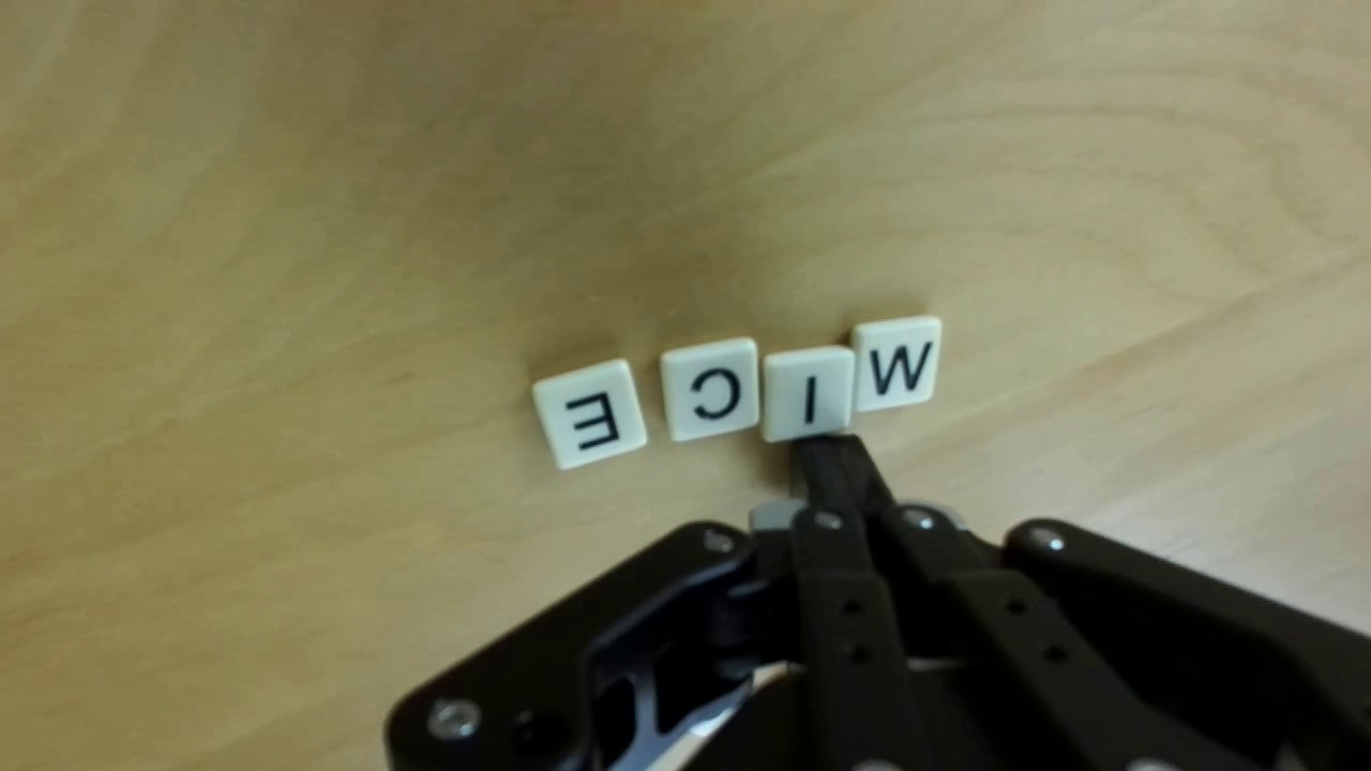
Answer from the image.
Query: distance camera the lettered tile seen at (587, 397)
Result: about 146mm
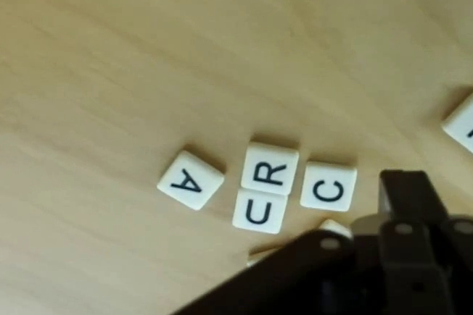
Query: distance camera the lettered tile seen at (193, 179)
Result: about 194mm
